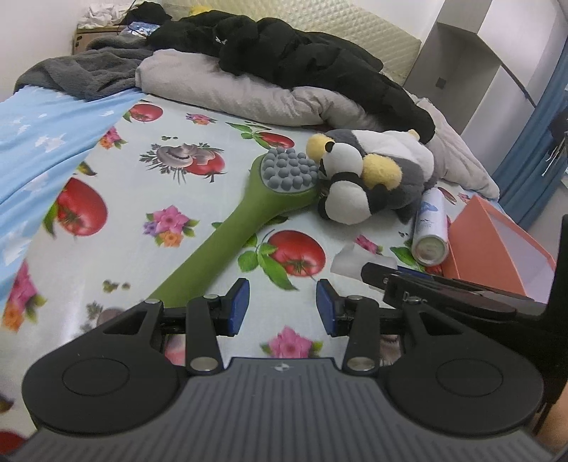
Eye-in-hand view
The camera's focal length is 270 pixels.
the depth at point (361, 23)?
137.5 cm or so.

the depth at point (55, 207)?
18.0 cm or so.

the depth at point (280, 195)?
31.3 cm or so.

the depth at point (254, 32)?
47.4 cm or so.

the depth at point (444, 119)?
108.7 cm or so.

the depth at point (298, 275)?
27.7 cm or so.

